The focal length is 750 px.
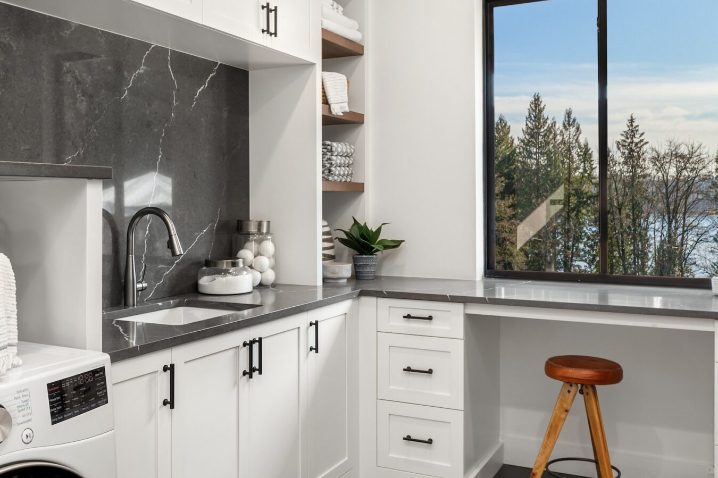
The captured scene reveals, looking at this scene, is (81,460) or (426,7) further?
(426,7)

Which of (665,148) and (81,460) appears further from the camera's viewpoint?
(665,148)

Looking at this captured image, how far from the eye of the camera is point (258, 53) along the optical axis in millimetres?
2973

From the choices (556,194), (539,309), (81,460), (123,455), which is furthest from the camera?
(556,194)

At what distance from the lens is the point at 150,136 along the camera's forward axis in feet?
9.10

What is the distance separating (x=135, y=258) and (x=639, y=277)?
212 cm

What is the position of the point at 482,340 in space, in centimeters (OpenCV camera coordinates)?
(51, 42, 320)

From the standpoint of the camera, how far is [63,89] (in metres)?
2.38

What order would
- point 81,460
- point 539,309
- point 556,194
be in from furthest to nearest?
point 556,194 → point 539,309 → point 81,460

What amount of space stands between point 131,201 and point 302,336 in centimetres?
79

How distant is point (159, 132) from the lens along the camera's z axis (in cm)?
282

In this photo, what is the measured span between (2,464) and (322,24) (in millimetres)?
2470

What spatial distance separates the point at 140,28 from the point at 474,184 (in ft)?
5.48

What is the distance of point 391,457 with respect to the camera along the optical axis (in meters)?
3.06

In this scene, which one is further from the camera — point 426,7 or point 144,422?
point 426,7

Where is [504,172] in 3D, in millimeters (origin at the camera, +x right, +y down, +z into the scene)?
(686, -319, 3602)

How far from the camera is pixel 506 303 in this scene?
2.85 metres

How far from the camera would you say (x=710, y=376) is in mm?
3157

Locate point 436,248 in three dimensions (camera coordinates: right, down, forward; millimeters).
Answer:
(363, 43, 3576)

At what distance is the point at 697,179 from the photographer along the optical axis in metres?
3.24

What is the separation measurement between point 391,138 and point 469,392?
131cm

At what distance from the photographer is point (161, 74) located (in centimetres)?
281

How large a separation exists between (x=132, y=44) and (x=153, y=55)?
0.12 m
